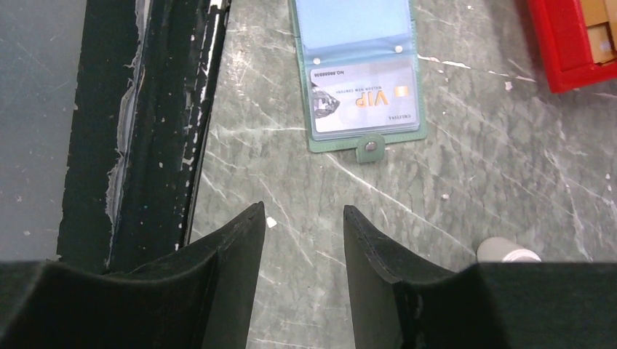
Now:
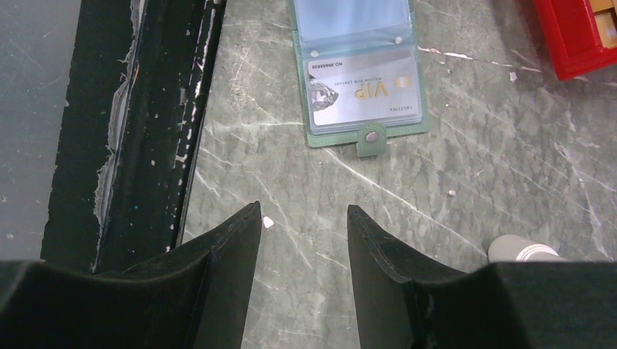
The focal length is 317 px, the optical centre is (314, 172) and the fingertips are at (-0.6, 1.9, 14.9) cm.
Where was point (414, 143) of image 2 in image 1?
[411, 149]
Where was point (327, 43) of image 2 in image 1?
[330, 51]
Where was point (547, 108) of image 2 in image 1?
[539, 117]
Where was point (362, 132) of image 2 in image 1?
[362, 142]
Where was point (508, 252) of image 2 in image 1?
[495, 254]
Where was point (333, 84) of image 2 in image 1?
[335, 92]
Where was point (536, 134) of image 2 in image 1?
[528, 141]
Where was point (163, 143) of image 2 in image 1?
[170, 146]
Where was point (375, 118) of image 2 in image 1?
[374, 125]
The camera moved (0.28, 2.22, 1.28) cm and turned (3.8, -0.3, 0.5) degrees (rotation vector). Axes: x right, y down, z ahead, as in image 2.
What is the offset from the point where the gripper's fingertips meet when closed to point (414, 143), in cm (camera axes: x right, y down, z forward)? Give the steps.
Match in image 1: (411, 149)
Lens distortion: small
Without the rotation = (411, 149) rotated by (-3.8, 0.3, -0.5) degrees = (412, 169)
Disparity in y = 169 − 143 = 26 px
Pixels from centre = 169 − 172 = -3 px
Depth = (focal length × move down − pixels from centre × move ahead) ÷ disparity = (317 × 2.22 − (-3) × 1.28) ÷ 26 = (703.74 − (-3.84)) ÷ 26 = 707.58 ÷ 26 = 27.2 cm
Right of the camera = (x − centre x) × depth ÷ focal length = (414 − 314) × 27.2 ÷ 317 = 8.6 cm
Down from the camera = (y − centre y) × depth ÷ focal length = (143 − 172) × 27.2 ÷ 317 = -2.5 cm
From the fingertips = (right, down, depth) − fingertips = (8.6, -2.5, 27.2) − (-0.6, 1.9, 14.9) = (9.2, -4.4, 12.3) cm
Between the fingers? no
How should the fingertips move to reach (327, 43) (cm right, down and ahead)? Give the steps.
Match in image 1: (330, 51)
Lens distortion: small
Without the rotation = (330, 51) rotated by (-3.8, 0.3, -0.5) degrees = (330, 74)
Disparity in y = 74 − 43 = 31 px
Pixels from centre = 74 − 172 = -98 px
Depth = (focal length × move down − pixels from centre × move ahead) ÷ disparity = (317 × 2.22 − (-98) × 1.28) ÷ 31 = (703.74 − (-125.44)) ÷ 31 = 829.18 ÷ 31 = 26.7 cm
Right of the camera ≈ 1.2 cm
Down from the camera ≈ -11.0 cm
From the fingertips = (right, down, depth) − fingertips = (1.2, -11.0, 26.7) − (-0.6, 1.9, 14.9) = (1.8, -12.9, 11.8) cm
Between the fingers? no
